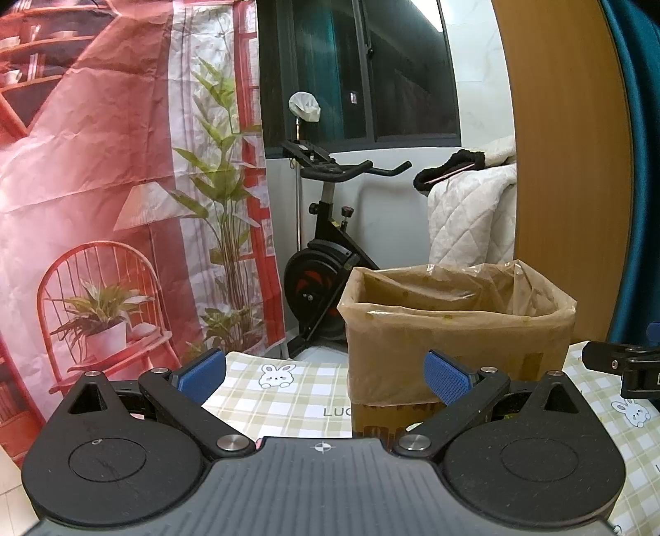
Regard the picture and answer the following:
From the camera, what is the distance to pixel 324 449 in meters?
0.060

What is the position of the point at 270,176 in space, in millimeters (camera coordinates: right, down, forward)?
(-327, -607, 1723)

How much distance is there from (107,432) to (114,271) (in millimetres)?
935

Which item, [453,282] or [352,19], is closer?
[453,282]

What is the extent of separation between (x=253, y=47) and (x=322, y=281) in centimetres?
113.8

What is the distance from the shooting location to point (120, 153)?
2.392 ft

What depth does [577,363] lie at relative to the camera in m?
0.543

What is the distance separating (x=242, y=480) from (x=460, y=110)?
155.6cm

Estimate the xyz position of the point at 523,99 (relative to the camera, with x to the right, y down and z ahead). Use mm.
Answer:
(483, -453, 573)

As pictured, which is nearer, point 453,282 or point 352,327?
point 352,327

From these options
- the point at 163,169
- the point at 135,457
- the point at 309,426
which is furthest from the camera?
the point at 163,169

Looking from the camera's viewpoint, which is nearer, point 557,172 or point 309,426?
point 309,426

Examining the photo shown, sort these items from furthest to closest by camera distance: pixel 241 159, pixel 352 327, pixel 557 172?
pixel 241 159 > pixel 557 172 > pixel 352 327

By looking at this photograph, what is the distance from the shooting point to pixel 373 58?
1.471 metres

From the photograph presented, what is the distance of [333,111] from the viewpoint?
1739mm

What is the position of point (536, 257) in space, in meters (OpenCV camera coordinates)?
(0.537, -0.064, 0.691)

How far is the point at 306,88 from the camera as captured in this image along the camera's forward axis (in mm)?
1763

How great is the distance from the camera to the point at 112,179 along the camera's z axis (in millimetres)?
730

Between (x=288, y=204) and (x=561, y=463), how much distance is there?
6.148ft

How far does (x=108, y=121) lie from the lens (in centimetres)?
66.8

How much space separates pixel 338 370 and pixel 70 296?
2.494 ft

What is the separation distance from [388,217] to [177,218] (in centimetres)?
106.4

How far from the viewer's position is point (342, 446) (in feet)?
0.202
